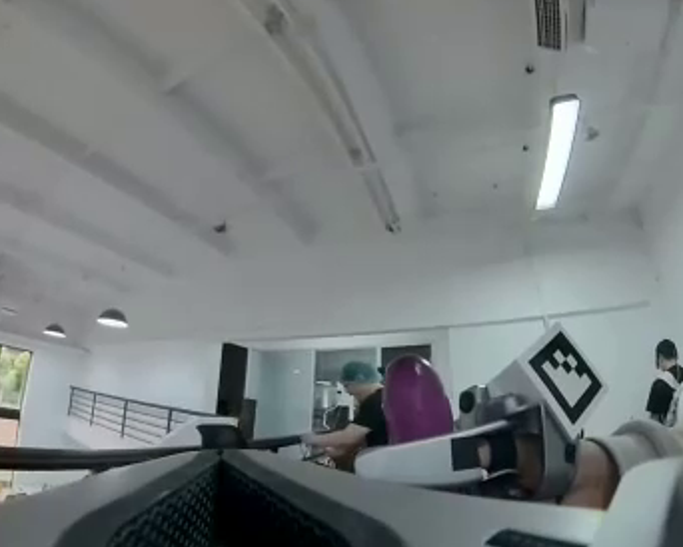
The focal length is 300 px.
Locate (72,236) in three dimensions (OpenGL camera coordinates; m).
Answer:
(-4.003, 0.690, -3.349)

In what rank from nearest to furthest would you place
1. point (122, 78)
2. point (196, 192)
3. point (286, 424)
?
point (122, 78) → point (196, 192) → point (286, 424)

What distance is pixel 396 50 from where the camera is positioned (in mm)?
2002

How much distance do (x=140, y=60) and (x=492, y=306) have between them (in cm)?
389.8

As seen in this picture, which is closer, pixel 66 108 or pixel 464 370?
pixel 66 108

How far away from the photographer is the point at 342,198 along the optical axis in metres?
3.594

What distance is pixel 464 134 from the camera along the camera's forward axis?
2718 mm

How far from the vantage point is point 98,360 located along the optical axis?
502.7cm

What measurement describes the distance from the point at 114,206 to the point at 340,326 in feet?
11.040

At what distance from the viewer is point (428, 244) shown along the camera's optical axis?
373.2 cm

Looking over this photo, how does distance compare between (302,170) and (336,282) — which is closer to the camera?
(302,170)

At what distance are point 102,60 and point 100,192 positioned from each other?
1.999m

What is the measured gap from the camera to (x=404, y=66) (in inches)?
83.39

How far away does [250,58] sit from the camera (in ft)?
6.398

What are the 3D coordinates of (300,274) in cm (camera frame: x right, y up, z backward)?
(-54.9, -0.9, -416.6)

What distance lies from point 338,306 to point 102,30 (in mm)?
3633

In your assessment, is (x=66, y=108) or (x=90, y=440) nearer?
(x=66, y=108)

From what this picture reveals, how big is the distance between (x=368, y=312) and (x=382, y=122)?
2044mm

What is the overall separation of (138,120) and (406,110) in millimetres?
2401

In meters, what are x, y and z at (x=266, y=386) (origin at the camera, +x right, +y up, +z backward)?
(-1.322, -2.159, -5.378)

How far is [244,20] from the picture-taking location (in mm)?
1523

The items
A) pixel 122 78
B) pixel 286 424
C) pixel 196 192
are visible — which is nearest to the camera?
pixel 122 78

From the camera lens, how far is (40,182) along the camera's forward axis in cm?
239.1
